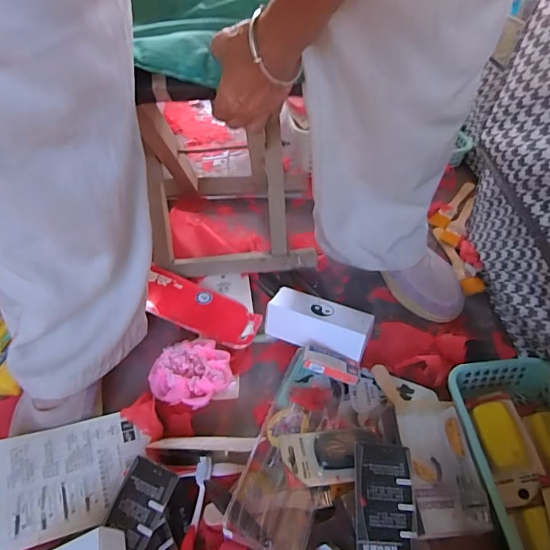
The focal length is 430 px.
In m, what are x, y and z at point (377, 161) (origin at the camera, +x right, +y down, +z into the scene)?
(0.115, -0.127, 0.485)

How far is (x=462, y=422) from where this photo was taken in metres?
0.454

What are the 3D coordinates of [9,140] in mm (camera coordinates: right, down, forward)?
(-186, -94, 314)

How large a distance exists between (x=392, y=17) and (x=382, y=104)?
0.261 feet

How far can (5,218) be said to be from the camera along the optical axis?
1.195ft

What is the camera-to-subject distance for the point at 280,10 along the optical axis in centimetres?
34.2

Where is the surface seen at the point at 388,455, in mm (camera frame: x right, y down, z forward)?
(108, 171, 405)

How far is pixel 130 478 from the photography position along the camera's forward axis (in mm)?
424

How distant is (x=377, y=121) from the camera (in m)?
0.446

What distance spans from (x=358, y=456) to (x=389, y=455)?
1.26 inches

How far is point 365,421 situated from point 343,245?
0.760 feet

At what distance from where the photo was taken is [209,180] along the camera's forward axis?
0.798 meters

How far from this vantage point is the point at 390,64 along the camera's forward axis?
1.290 feet

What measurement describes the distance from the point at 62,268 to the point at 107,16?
8.77 inches

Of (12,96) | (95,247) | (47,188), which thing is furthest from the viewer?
(95,247)

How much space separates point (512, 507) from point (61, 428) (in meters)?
0.465

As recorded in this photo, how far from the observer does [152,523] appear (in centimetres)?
39.6

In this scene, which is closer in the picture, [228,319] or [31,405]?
[31,405]

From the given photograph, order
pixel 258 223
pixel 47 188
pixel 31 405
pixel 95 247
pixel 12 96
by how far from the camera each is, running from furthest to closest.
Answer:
1. pixel 258 223
2. pixel 31 405
3. pixel 95 247
4. pixel 47 188
5. pixel 12 96

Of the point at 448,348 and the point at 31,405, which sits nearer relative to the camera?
the point at 31,405

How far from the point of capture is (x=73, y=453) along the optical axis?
0.453m

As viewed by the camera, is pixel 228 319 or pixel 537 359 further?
pixel 228 319

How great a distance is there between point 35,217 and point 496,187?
1.710 feet
